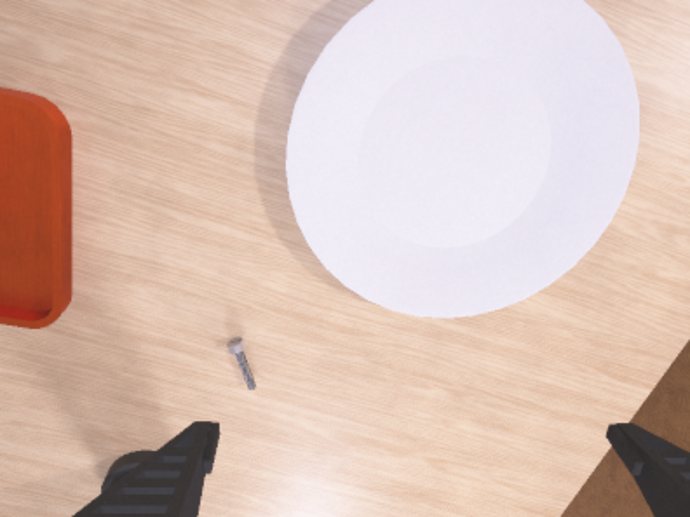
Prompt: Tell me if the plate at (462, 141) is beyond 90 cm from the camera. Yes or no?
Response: no

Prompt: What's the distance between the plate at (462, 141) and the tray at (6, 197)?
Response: about 34.2 cm

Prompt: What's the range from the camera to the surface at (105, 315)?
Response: about 46.0 cm

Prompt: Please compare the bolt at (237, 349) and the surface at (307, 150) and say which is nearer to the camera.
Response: the surface at (307, 150)

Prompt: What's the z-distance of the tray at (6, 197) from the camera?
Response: about 41.3 cm

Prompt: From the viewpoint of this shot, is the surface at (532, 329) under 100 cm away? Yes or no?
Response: yes

